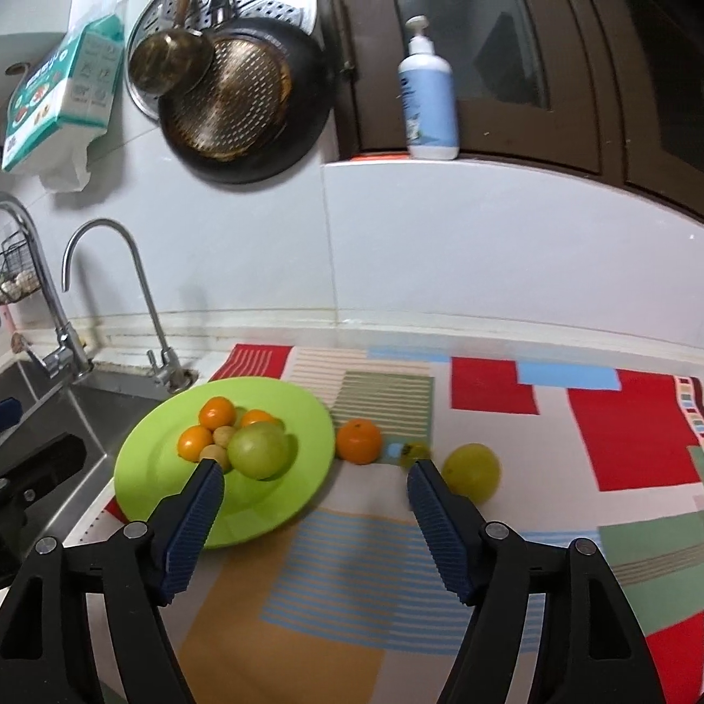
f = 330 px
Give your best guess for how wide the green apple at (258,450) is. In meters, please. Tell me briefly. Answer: To fit around the green apple at (258,450), the fingers should spread 0.052m.
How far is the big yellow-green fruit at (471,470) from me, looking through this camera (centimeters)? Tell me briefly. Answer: The z-distance from the camera to the big yellow-green fruit at (471,470) is 21.7cm.
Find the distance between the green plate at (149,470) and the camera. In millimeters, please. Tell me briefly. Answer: Relative to the camera, the green plate at (149,470) sits at a depth of 290mm.
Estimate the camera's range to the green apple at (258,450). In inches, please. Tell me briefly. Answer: The distance between the lens and the green apple at (258,450) is 10.3in.
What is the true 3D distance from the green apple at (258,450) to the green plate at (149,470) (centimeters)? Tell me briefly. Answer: The distance from the green apple at (258,450) to the green plate at (149,470) is 12.5cm.
